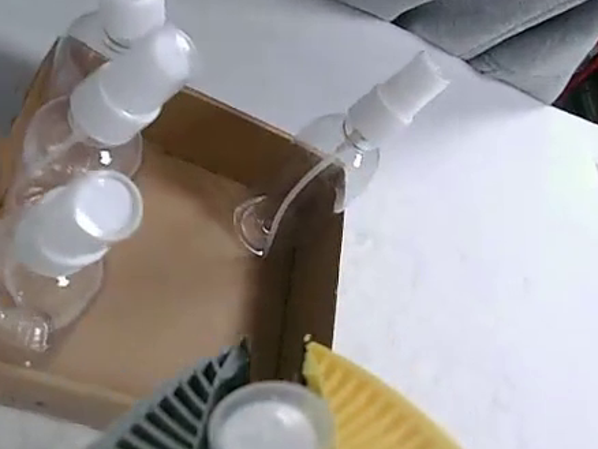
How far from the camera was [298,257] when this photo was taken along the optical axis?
34.1cm

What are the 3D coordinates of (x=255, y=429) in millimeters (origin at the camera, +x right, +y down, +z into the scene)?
(-7, 33, 100)

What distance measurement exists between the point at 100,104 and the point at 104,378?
0.456ft

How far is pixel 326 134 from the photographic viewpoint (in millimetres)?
277

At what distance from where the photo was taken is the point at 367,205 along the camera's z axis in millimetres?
406

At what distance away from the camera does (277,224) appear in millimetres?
335

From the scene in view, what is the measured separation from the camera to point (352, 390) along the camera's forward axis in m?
0.111

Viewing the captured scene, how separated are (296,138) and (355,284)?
111 mm

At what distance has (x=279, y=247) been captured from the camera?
34.5 centimetres

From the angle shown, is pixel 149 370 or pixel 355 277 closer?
pixel 149 370

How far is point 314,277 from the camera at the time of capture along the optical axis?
1.027 feet

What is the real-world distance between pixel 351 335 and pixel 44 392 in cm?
17.8

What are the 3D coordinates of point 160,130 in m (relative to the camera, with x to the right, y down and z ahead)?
(-0.073, -0.050, 0.327)

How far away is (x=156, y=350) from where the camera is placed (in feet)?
0.965

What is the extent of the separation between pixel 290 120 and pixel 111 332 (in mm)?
184

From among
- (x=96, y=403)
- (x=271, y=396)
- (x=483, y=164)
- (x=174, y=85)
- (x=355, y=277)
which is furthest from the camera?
(x=483, y=164)

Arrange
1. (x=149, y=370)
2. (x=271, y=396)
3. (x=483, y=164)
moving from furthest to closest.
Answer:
(x=483, y=164)
(x=149, y=370)
(x=271, y=396)

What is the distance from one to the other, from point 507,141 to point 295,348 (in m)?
0.304

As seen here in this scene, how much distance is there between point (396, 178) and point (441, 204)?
1.61 inches

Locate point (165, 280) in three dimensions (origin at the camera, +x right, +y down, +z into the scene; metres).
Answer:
(-0.067, 0.028, 0.311)

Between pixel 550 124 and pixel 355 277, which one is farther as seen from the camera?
pixel 550 124

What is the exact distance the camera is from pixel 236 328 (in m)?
0.319

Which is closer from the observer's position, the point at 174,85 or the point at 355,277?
the point at 174,85
